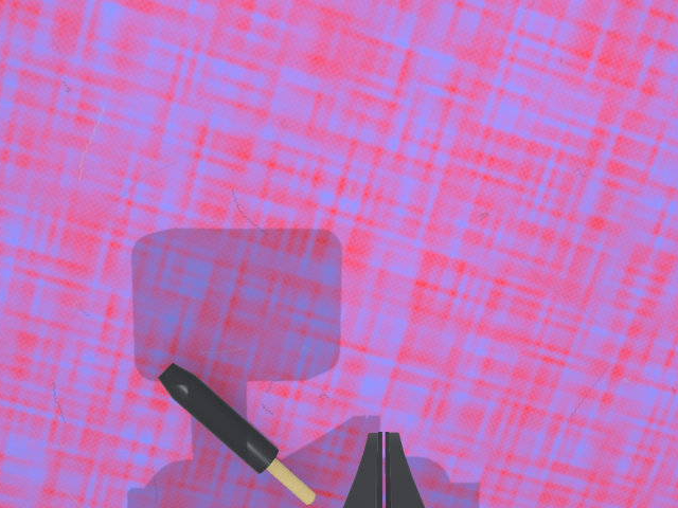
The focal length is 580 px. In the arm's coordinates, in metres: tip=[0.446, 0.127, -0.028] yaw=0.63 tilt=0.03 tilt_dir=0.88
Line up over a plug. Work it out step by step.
Plug: pixel (230, 428)
Where the gripper would land: (381, 403)
Error right in the picture ≈ -0.043 m
Error up in the picture ≈ -0.003 m
Picture right, in the arm's axes = (cos(yaw), sin(yaw)) = (cos(0.63), sin(0.63)) = (0.808, 0.589)
Picture up, in the arm's axes = (-sin(yaw), cos(yaw)) = (-0.589, 0.808)
Move = error right × picture right + error up × picture up = -0.043 × (0.808, 0.589) + (-0.003) × (-0.589, 0.808) = (-0.033, -0.028) m
New position = tip + move = (0.446, 0.127) + (-0.033, -0.028) = (0.413, 0.099) m
Length of the move = √((-0.033)² + (-0.028)²) = 0.043 m
Lined up before moving (within 0.02 m)? 0.043 ≥ 0.02, so no
